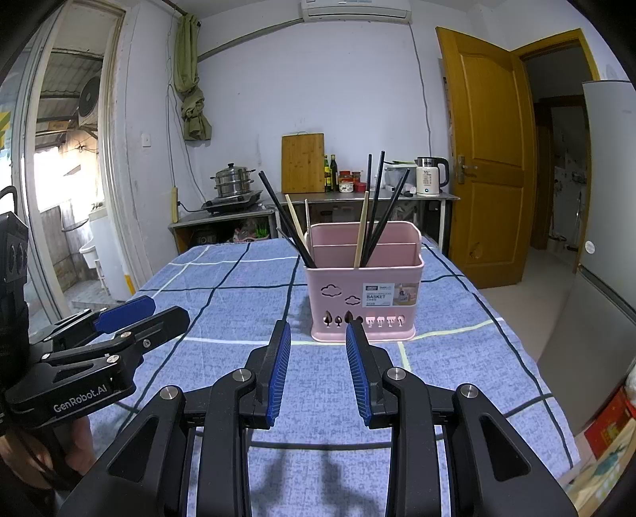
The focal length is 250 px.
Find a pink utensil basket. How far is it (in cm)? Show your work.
Position in the image: (381, 293)
Edge pixels: (307, 283), (420, 280)
Span in pixels = √((420 - 307)² + (283 - 280)²) = 113 px
Actual span ≈ 13.7 cm
Depth = focal length · actual span / span in pixels = 250 · 13.7 / 113 = 30.3 cm
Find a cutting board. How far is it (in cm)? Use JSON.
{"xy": [303, 151], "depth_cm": 159.5}
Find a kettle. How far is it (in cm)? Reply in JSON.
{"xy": [427, 175], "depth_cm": 122.6}
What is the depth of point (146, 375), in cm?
26.4
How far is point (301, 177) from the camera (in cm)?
165.5
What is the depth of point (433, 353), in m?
0.27
